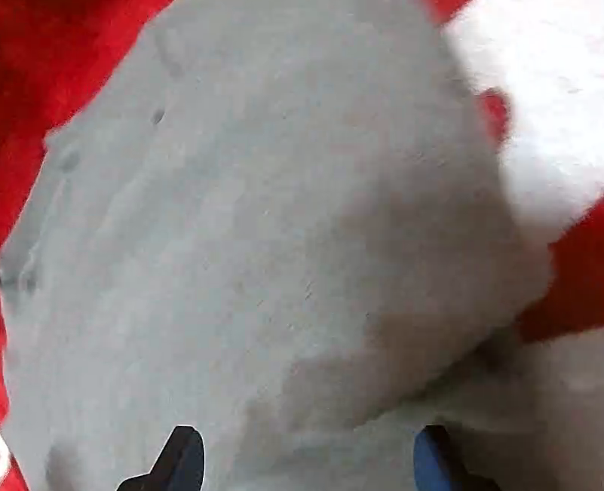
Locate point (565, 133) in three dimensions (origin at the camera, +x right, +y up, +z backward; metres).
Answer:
(0.070, 0.033, -0.108)

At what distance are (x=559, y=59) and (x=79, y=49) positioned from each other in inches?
9.75

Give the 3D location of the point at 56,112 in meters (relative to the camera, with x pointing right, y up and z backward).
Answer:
(-0.156, 0.091, -0.261)

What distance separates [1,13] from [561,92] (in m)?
0.258

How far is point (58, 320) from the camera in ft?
0.892

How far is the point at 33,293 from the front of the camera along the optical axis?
31.1 centimetres

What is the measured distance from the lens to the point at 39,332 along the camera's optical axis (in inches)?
11.70

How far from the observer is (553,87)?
4.33 inches

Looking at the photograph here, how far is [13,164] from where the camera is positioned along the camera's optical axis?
27.1cm

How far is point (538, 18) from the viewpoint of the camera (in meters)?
0.111

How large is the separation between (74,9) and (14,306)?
24.6 centimetres

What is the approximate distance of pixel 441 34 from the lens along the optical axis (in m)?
0.128

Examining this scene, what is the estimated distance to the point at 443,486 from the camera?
0.285ft

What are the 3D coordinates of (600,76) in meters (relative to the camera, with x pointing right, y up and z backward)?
(0.079, 0.049, -0.101)

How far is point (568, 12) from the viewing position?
0.105m
